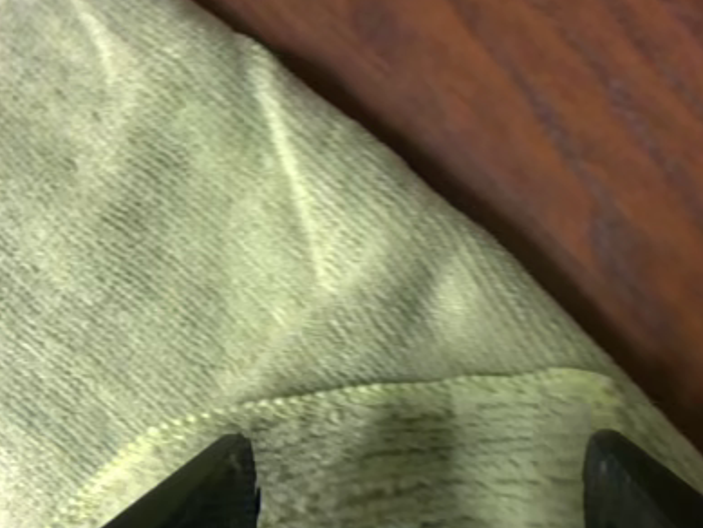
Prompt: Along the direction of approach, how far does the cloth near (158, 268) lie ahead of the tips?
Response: 5.7 cm

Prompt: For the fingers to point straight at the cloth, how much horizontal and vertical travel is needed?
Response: left by 6.2 cm; up by 1.1 cm

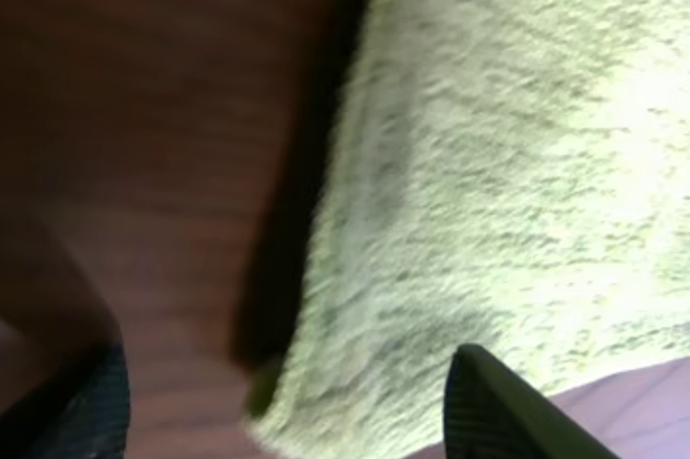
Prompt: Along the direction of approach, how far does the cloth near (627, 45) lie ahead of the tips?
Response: 7.0 cm

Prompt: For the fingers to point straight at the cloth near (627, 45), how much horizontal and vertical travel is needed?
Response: right by 8.0 cm; up by 3.1 cm

